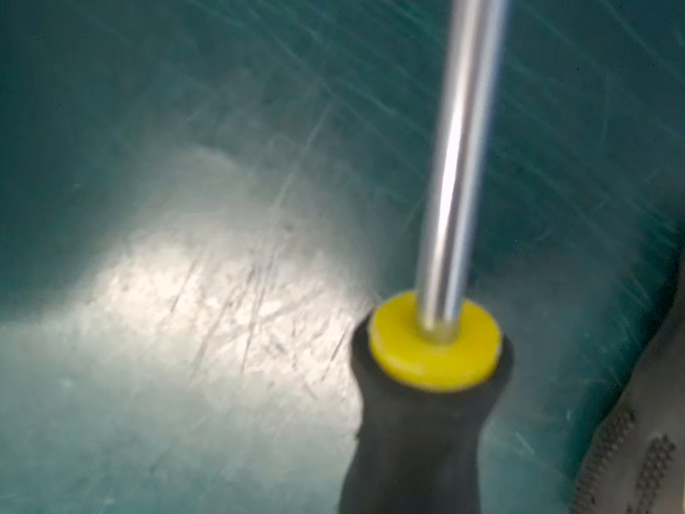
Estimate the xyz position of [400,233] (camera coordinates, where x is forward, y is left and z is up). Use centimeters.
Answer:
(12.3, -1.3, 0.5)

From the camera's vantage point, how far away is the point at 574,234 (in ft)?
0.392

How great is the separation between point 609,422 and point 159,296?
0.350ft

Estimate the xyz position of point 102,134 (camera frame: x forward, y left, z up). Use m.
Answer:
(0.122, 0.050, 0.024)

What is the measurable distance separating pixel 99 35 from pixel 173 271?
0.048 m

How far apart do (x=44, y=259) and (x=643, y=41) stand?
0.135 meters

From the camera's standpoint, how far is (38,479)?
0.513ft

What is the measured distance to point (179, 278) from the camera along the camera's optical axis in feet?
0.431

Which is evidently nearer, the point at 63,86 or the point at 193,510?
the point at 63,86

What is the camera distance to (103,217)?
0.421 ft

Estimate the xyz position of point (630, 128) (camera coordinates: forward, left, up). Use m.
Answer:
(0.111, -0.058, 0.024)

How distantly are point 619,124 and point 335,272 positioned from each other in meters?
0.066

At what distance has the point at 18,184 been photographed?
12.8 centimetres

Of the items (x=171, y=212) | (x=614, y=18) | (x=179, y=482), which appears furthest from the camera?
(x=179, y=482)

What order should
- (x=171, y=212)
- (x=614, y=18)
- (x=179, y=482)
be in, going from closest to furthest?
(x=614, y=18), (x=171, y=212), (x=179, y=482)

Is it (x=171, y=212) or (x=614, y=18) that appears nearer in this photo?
(x=614, y=18)

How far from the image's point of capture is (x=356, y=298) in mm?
129

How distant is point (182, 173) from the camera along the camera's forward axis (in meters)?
0.123

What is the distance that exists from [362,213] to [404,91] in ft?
0.083

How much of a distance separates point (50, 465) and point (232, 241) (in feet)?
0.274

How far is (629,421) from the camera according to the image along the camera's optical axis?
0.115m

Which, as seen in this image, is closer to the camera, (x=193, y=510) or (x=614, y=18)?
(x=614, y=18)

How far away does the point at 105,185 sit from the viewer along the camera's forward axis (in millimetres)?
126
